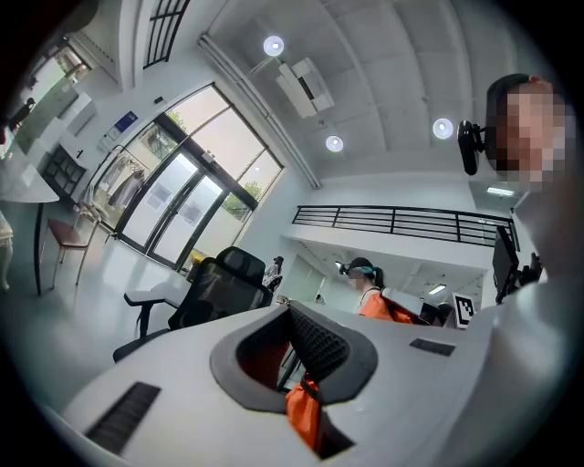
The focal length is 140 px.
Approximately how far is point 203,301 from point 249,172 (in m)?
3.939

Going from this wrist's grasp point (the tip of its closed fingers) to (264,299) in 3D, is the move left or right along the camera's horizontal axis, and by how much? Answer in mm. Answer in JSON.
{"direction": "left", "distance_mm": 197}

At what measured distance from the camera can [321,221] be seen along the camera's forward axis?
163.21 inches

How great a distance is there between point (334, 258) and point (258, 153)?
4.566 m

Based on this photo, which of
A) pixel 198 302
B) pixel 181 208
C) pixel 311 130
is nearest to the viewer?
pixel 198 302

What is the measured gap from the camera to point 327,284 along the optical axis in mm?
7479

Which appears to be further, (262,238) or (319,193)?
(319,193)

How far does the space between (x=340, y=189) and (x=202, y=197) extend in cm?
419.0

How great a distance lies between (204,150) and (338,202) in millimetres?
4026

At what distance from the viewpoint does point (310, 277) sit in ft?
21.576

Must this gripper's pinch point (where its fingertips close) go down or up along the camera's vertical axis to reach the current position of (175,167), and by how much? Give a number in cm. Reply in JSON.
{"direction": "up", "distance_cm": 157.7}

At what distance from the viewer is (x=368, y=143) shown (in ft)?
12.773

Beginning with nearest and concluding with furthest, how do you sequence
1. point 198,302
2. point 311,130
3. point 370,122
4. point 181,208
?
1. point 198,302
2. point 181,208
3. point 370,122
4. point 311,130

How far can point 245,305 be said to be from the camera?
812 millimetres

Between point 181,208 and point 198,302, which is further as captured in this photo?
point 181,208

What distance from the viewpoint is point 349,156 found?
461.0 cm

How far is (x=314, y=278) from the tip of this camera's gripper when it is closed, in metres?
7.191

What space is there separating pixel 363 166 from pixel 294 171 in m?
2.473

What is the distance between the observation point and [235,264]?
905mm

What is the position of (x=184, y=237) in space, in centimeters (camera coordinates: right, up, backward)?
(-257.1, -9.0, -280.0)

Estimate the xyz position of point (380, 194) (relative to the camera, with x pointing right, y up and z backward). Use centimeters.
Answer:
(249.6, 112.0, -347.6)

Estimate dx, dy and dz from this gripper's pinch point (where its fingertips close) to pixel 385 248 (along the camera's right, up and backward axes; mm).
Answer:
(1946, -257, -2463)

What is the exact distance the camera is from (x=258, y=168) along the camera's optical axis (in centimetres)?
406.6

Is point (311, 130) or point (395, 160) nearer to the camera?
point (395, 160)

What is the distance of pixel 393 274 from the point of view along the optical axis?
12.646 ft

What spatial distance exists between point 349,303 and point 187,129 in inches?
360.35

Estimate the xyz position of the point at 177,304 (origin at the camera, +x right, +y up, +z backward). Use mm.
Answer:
(-1031, -632, -942)
